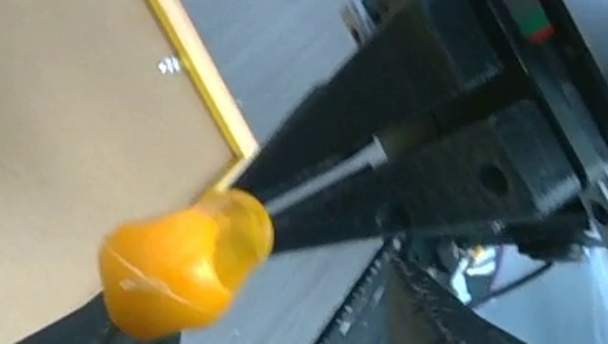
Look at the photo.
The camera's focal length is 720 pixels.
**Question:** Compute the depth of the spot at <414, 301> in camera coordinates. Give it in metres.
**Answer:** Around 0.111m.

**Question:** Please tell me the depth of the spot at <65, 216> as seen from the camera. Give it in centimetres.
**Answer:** Close to 36.4cm.

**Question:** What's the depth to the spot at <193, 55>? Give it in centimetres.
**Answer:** I'd estimate 42.9cm.

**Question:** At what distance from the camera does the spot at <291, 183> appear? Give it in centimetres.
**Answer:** The depth is 18.6cm.

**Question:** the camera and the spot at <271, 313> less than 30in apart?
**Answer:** Yep.

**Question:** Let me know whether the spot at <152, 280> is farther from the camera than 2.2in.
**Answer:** Yep.

